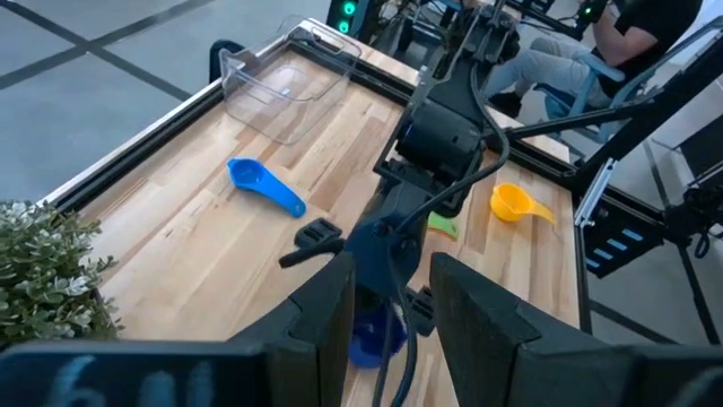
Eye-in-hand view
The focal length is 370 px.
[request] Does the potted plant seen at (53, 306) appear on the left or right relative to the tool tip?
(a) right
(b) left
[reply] (b) left
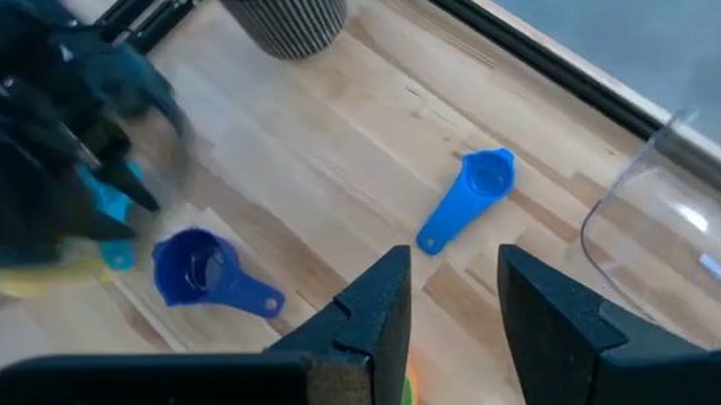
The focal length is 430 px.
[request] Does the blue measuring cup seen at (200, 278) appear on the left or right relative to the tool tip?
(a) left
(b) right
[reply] (a) left
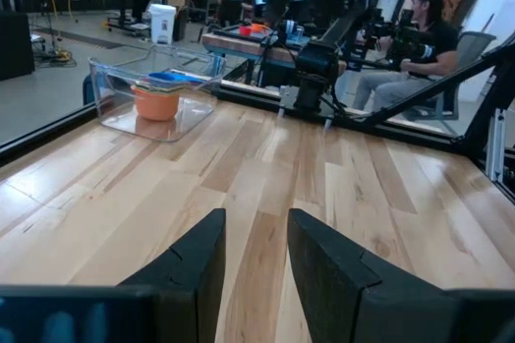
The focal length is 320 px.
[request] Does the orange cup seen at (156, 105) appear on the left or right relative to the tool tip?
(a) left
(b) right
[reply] (a) left
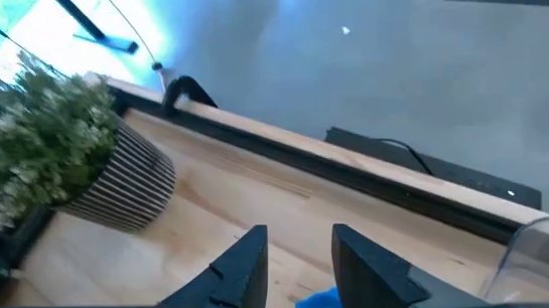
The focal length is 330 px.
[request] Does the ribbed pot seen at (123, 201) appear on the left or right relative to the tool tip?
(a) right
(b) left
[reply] (b) left
